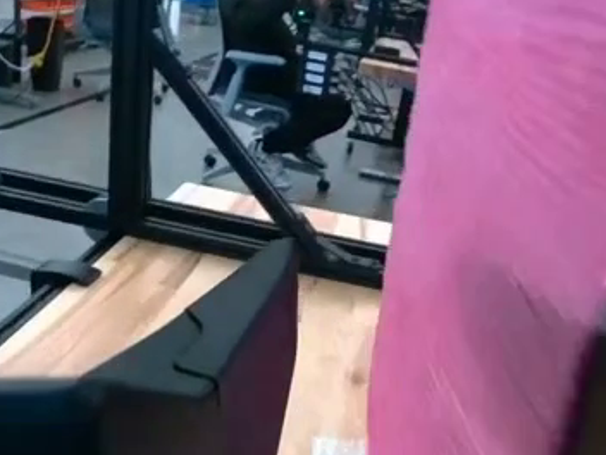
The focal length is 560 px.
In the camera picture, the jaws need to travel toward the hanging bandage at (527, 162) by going up.
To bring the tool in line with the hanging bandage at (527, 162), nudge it right.
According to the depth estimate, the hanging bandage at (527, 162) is 7.9 centimeters from the camera.
